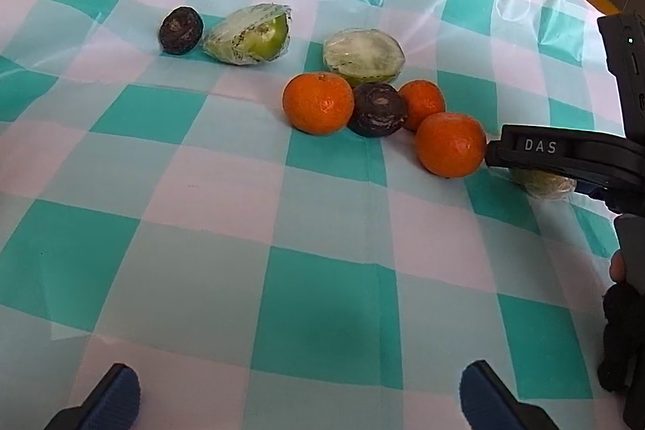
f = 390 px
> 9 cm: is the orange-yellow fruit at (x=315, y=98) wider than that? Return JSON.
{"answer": false}
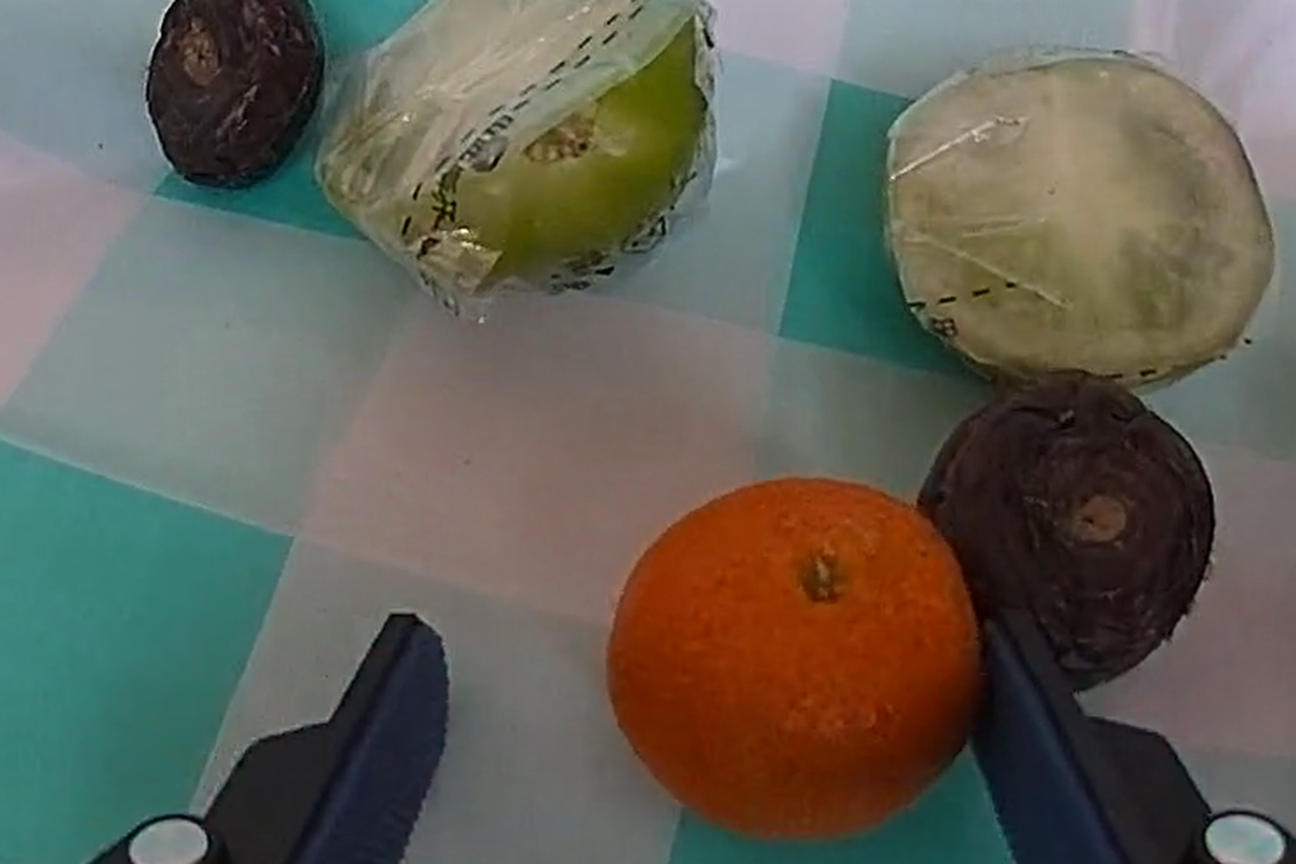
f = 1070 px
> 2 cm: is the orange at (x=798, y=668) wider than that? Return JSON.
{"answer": true}
